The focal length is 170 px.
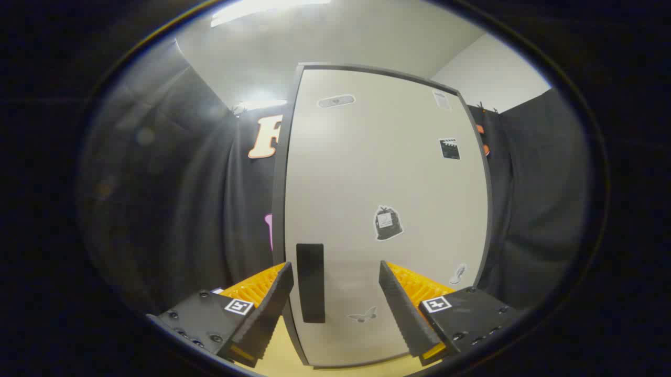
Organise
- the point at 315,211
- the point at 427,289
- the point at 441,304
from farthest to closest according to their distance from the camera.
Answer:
the point at 315,211 > the point at 427,289 > the point at 441,304

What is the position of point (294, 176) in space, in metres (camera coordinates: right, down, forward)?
(-0.053, -0.025, 0.193)

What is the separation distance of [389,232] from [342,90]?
24.0 centimetres

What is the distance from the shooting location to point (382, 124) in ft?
0.69

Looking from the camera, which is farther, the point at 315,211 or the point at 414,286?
the point at 315,211

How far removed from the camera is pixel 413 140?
0.21m

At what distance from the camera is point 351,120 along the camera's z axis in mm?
208

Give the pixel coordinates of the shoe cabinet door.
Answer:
(385, 209)

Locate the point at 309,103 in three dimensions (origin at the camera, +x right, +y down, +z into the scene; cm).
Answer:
(-4.4, -14.8, 20.6)

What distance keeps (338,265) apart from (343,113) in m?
0.22

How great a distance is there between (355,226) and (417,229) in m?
0.08

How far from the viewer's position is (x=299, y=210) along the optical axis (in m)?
0.19

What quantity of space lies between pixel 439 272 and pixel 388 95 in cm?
31.5

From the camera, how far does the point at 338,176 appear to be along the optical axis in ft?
0.65

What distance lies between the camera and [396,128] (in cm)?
21.3

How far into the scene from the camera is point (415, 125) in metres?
0.22

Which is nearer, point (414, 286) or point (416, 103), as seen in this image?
point (414, 286)

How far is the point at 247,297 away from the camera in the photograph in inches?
3.26
